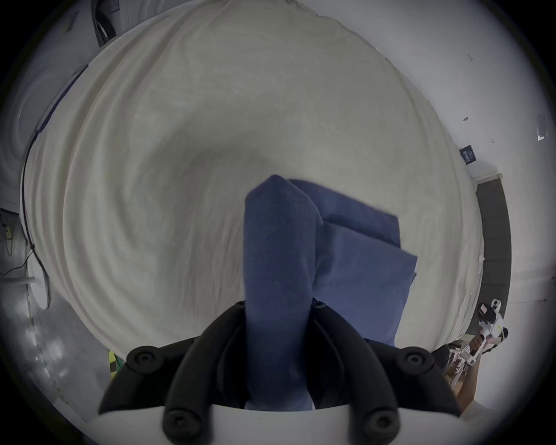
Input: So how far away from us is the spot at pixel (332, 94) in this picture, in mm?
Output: 170
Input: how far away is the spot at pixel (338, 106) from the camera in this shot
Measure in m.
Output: 0.17
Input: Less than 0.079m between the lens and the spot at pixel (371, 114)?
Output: No.
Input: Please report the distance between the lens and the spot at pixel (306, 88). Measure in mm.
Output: 157
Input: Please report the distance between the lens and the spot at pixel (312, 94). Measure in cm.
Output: 16
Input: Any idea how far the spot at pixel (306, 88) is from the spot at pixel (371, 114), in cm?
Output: 12
